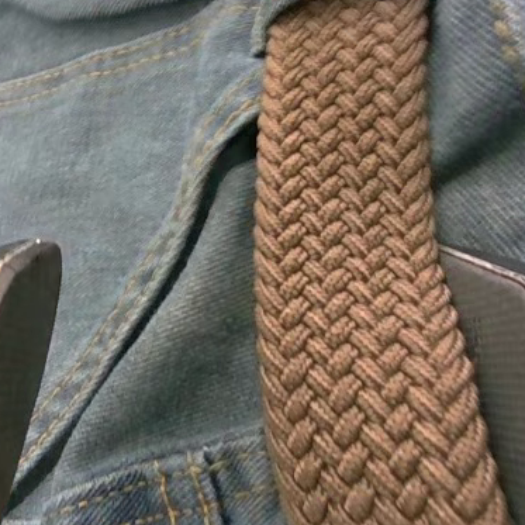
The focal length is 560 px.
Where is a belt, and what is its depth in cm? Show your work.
Location: (358, 279)
Edge pixels: (256, 307), (444, 275)
Apparent size = √((444 - 256)² + (307 - 275)²) = 191 px
Real size ≈ 3.0 cm
Distance = focal length × real size / apparent size = 560 × 3.0 / 191 = 8.8 cm
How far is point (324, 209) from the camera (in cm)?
9.6
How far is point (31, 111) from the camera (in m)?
0.190
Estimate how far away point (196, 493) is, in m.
0.098
